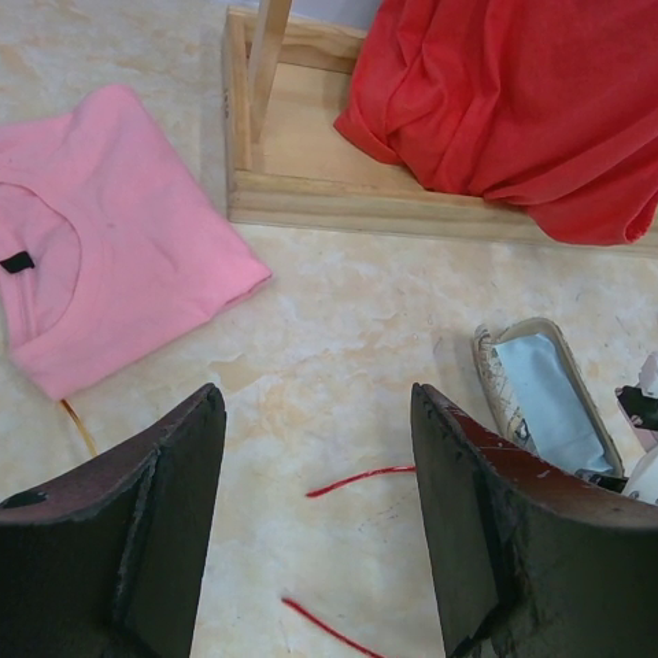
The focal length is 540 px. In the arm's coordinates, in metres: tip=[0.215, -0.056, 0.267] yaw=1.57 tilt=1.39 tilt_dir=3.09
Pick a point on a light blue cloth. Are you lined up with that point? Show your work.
Light blue cloth: pixel (569, 444)
Spot straight below the gripper: (223, 537)
Offset right in the image ≈ 0.274 m
Offset up in the image ≈ 0.078 m
Image right, in the arm's axes = (cos(yaw), sin(yaw)) = (cos(1.57), sin(1.57)) = (0.001, 1.000)
Image up, in the arm's axes = (-sin(yaw), cos(yaw)) = (-1.000, 0.001)
Move = offset right × image right + offset up × image up = 0.274 × (0.001, 1.000) + 0.078 × (-1.000, 0.001) = (-0.078, 0.274) m
New position = tip + move = (0.215, -0.056) + (-0.078, 0.274) = (0.137, 0.218) m
Distance to move = √((-0.078)² + 0.274²) = 0.285 m
Lined up (within 0.02 m)? 0.285 ≥ 0.02, so no
